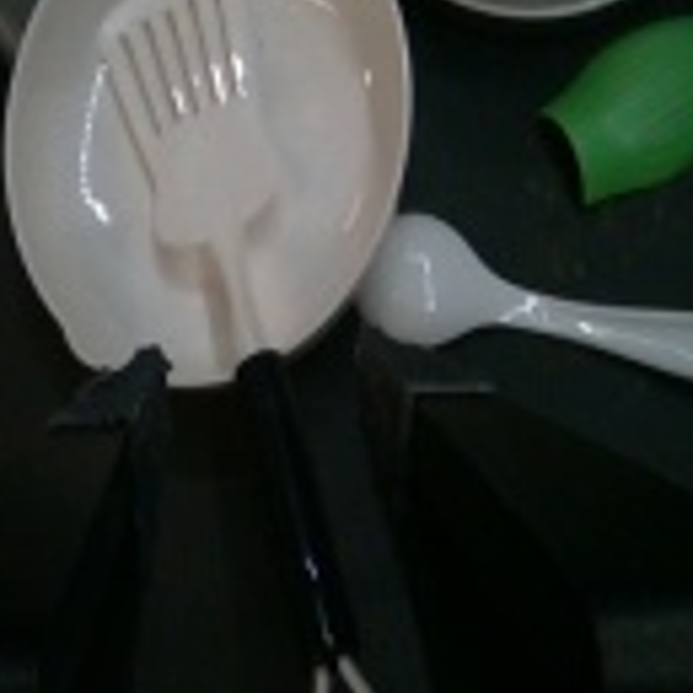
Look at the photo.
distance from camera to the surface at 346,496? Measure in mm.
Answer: About 251 mm.
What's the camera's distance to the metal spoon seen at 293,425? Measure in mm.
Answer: Not in this picture.
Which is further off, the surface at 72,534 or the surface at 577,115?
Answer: The surface at 577,115.
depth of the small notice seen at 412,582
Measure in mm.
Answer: Not in this picture.
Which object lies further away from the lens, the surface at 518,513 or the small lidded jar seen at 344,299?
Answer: Small lidded jar not visible.
